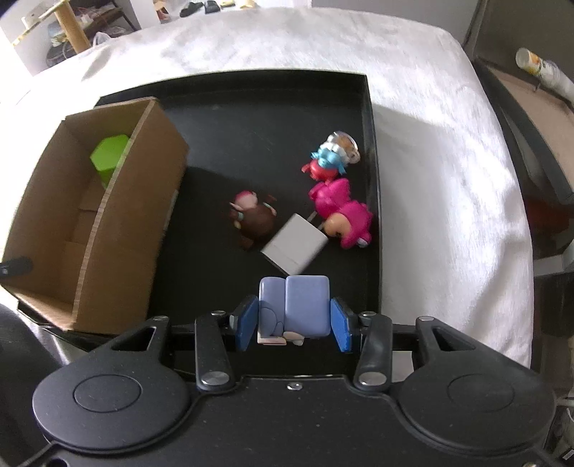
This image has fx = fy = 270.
What's the distance from my viewpoint to the point at (330, 58), in cm?
=> 35.6
Distance of the point at (157, 222) from camera < 10 cm? Yes or no?
=> no
Depth reading at the point at (514, 175), in cm?
=> 25.5
Let me know the depth of the point at (474, 208). [cm]
=> 23.7
What depth does the camera see the point at (324, 239) at, in cm?
=> 22.8
Could you estimate how far the point at (269, 93) is from the camera, in cm?
=> 31.3
What distance separates the point at (470, 272) from the camera, in cm?
=> 21.4
